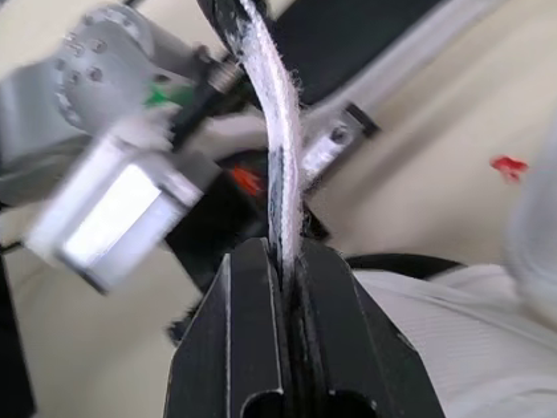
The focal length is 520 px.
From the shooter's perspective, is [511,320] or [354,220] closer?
[511,320]

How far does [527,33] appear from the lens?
23.7cm

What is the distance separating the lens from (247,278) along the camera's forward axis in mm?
78

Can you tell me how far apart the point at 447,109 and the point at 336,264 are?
0.177m

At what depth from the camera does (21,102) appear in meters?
0.221

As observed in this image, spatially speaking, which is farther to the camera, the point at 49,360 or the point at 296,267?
the point at 49,360

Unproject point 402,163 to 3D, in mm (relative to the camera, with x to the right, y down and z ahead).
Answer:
(55, -20, 238)

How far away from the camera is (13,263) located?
1.135 ft

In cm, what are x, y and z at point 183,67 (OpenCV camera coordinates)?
(-3.9, -5.8, 21.0)

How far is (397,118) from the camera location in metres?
0.248

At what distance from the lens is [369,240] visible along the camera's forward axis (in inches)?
8.95

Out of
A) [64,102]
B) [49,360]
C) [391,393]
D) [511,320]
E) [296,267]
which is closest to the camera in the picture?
[391,393]

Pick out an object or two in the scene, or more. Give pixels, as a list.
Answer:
- loose strap [269, 117]

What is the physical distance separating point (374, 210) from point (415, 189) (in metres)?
0.020

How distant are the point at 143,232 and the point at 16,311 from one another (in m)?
0.244

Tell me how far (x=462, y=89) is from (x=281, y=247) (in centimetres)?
18.4

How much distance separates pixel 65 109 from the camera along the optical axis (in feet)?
0.696

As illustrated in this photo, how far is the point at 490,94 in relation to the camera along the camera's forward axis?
0.764 feet
